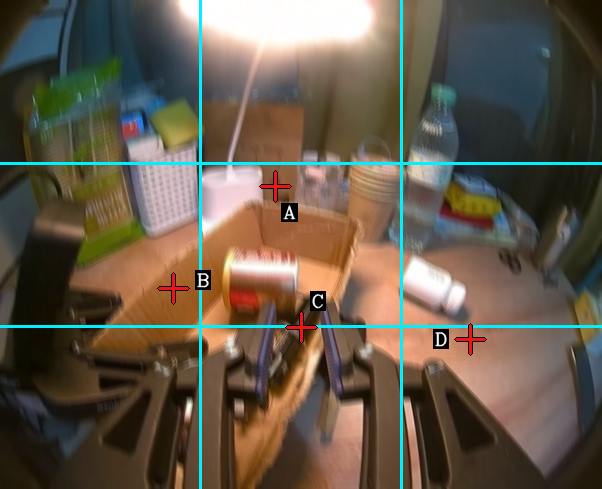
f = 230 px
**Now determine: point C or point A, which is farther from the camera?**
point A

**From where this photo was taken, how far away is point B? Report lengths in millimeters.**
168 mm

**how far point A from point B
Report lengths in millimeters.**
234 mm

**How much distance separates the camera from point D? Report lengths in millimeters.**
193 mm

